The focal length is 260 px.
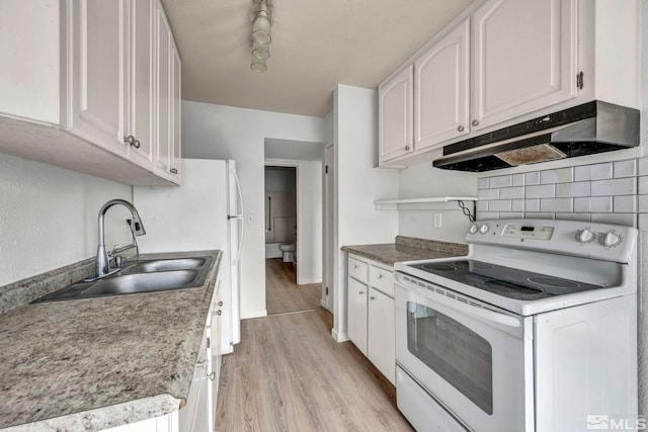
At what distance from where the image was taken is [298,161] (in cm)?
418

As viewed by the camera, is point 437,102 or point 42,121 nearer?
point 42,121

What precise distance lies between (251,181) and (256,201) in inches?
9.2

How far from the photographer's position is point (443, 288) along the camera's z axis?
1.18 m

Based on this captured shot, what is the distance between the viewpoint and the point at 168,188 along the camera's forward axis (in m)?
2.01

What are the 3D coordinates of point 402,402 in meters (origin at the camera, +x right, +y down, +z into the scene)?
(0.45, 1.06, 1.49)

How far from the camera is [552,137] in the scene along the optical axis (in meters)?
1.01

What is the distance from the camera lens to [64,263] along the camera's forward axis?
3.77 feet

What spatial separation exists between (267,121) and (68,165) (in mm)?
2151

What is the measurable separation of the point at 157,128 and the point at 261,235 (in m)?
1.83

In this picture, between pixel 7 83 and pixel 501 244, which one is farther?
pixel 501 244

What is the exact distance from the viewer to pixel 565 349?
90 centimetres

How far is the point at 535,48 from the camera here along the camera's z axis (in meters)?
1.13

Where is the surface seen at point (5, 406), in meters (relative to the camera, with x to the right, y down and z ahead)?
(-0.51, 0.31, 0.42)

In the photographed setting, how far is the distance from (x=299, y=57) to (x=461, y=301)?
194cm

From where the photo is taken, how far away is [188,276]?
1.44m

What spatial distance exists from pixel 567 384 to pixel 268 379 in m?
1.68

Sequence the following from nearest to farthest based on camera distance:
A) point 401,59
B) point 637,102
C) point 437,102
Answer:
point 637,102, point 437,102, point 401,59

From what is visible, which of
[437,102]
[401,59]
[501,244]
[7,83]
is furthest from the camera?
[401,59]

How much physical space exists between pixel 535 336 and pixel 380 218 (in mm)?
1698

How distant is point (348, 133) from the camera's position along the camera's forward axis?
2406mm

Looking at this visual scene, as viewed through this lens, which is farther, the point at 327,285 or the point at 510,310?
the point at 327,285

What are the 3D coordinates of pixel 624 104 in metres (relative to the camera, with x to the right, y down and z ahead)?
(1.19, -0.44, 1.03)
